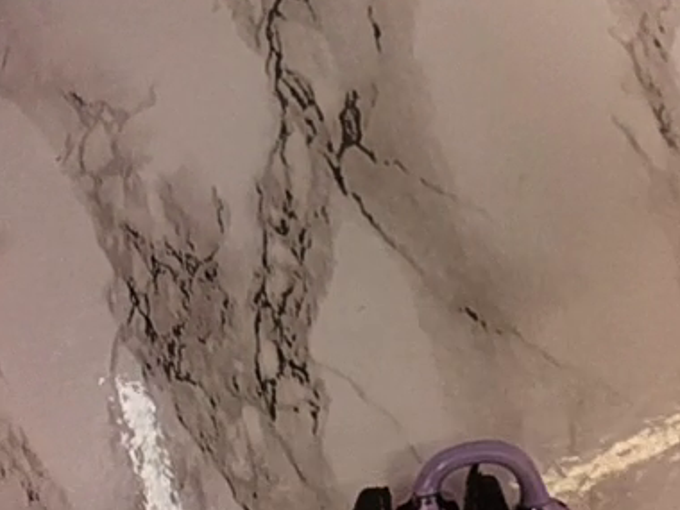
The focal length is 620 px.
> How far from the camera would you say the table at (600, 99) is, in centimeters? Just the number.
12.9
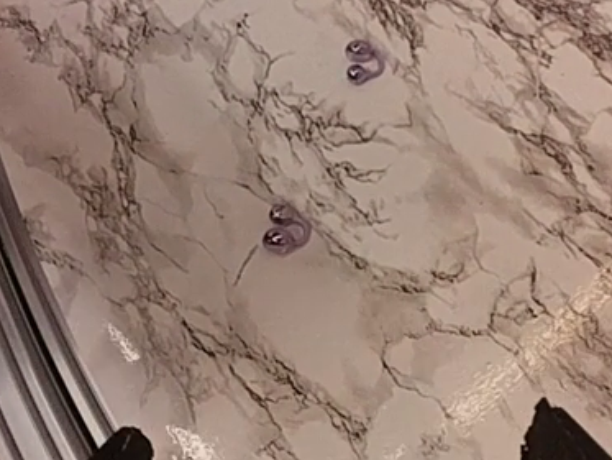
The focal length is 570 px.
> How far from the camera would you say the marble table at (599, 109) is, in centimeters? Just the number.
32.5
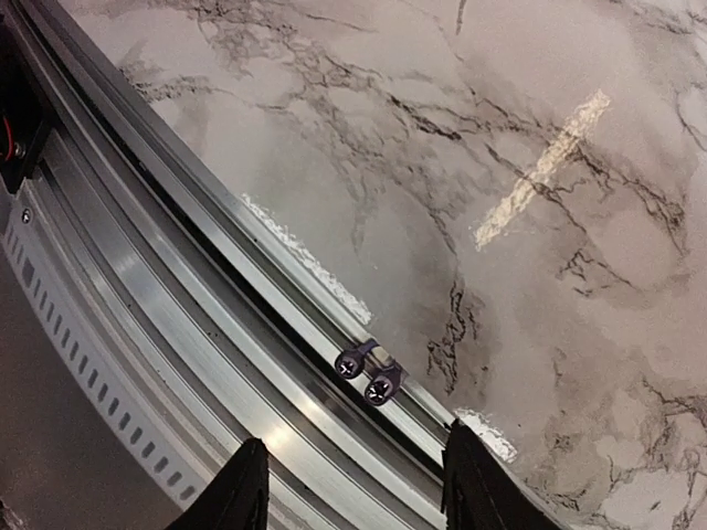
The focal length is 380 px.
> How far from the camera would you say the aluminium rail at (199, 331) is, in centimeters? Just the number.
16.3
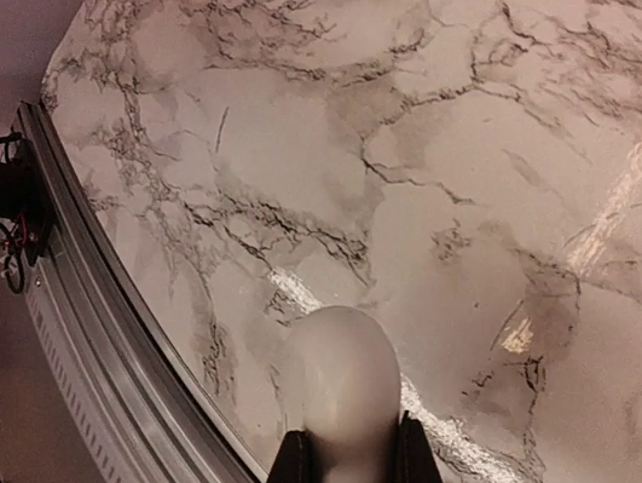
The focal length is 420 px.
> How far from the camera would you say the white shell at (342, 400) is, in centimeters? Just the number.
8.5
